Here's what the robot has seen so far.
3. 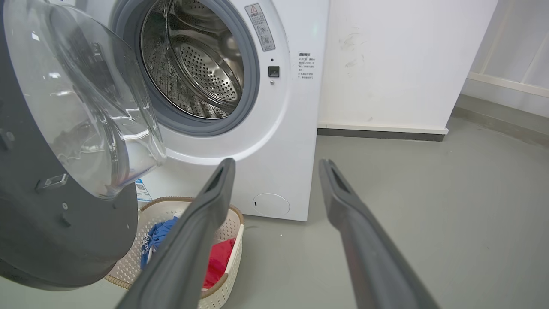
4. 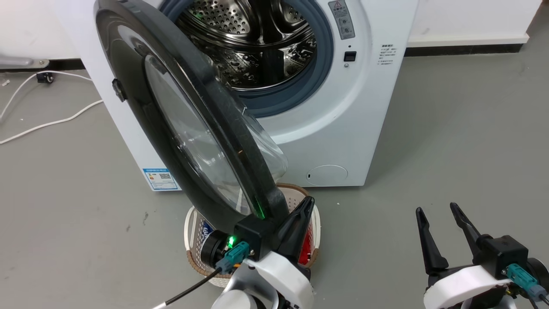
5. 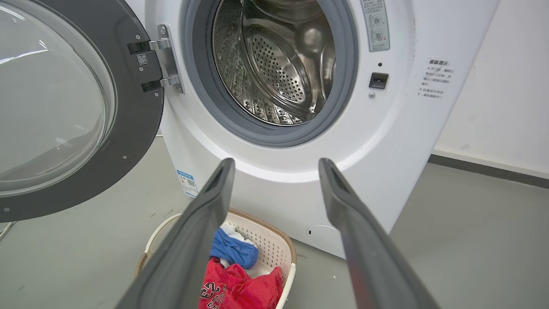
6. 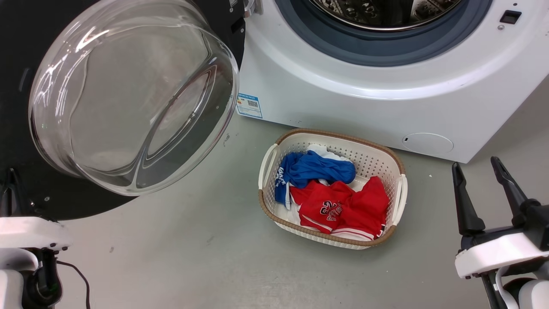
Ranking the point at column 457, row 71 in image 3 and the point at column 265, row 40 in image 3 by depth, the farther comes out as the point at column 457, row 71 in image 3.
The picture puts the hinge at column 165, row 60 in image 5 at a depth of 44.5 centimetres.
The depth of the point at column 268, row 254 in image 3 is 62.3 centimetres.
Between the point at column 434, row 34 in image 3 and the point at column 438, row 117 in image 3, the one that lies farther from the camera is the point at column 438, row 117 in image 3.
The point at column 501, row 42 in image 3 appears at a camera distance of 109.5 centimetres.
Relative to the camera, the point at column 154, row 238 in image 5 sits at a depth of 45.7 centimetres.
